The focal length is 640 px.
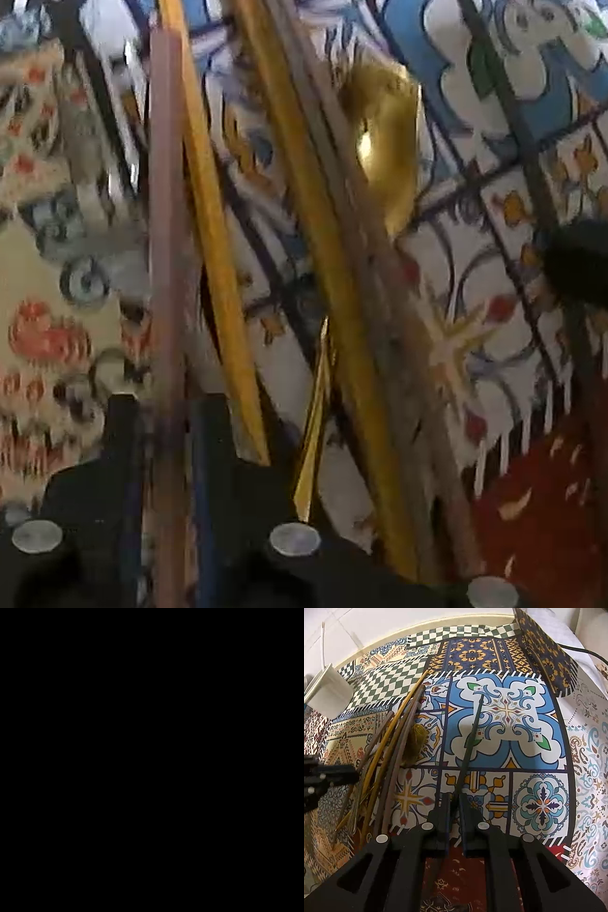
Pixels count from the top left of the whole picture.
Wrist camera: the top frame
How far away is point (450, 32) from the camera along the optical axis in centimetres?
18.3

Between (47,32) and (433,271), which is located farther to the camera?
(433,271)

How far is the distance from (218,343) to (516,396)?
9.1 cm

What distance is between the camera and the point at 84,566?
0.070 metres

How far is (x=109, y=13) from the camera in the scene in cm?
14.0

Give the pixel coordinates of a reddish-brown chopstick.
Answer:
(169, 230)

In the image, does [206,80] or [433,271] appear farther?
[433,271]

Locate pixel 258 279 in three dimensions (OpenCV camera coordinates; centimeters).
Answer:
(-1.1, -0.6, 14.8)

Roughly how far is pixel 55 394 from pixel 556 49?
198mm

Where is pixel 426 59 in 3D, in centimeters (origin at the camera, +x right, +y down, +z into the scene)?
(3.9, -7.1, 17.9)

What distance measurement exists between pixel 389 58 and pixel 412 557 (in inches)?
5.30

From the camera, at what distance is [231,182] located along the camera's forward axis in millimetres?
148

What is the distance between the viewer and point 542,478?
179 millimetres

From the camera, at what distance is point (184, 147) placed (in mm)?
140

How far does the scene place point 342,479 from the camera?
0.152 meters

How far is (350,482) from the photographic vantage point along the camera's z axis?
0.153 meters

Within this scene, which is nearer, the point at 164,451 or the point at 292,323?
the point at 164,451
